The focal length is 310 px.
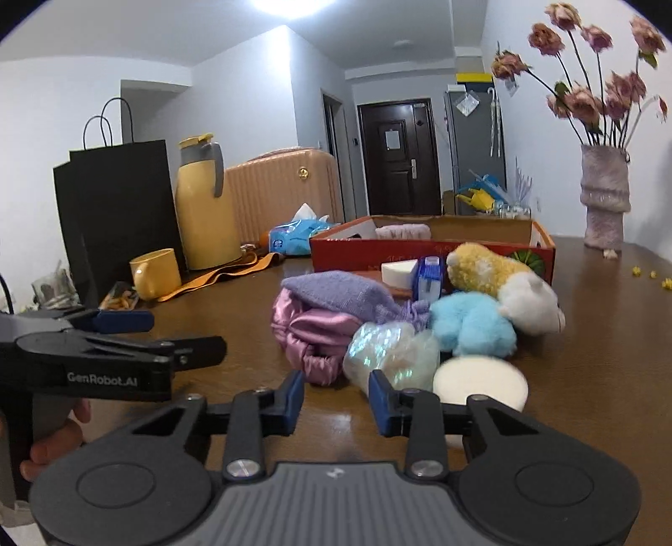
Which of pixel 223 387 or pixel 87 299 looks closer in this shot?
pixel 223 387

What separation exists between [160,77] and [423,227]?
3.689m

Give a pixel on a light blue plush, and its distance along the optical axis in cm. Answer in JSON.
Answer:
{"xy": [471, 324], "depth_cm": 24.2}

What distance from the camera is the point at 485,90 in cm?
236.2

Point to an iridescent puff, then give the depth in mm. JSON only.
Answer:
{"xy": [391, 349], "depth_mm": 194}

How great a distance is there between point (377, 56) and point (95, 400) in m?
4.784

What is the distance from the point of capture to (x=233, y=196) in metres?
0.779

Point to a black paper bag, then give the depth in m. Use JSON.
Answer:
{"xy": [118, 202], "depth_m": 0.491}

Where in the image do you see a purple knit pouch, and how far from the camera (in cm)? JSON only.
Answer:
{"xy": [336, 294], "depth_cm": 26.5}

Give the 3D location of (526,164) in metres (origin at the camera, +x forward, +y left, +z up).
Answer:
(1.805, -1.379, 1.010)

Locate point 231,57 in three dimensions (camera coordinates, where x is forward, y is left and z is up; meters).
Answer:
(2.524, 1.174, 2.734)

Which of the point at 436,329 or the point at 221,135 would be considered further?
the point at 221,135

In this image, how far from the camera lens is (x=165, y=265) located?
1.709 feet

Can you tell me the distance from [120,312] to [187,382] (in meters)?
0.090

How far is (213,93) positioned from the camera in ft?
9.044

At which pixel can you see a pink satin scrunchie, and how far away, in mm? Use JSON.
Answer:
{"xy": [311, 336], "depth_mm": 248}

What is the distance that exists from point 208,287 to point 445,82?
4.942 m

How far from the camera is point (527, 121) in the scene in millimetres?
1584

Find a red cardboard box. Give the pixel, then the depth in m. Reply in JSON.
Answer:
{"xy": [336, 252], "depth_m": 0.427}

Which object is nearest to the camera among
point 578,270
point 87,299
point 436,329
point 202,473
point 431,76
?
point 202,473

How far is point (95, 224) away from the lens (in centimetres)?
44.9

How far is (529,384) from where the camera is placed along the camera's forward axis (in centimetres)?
20.2

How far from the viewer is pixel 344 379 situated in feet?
0.811
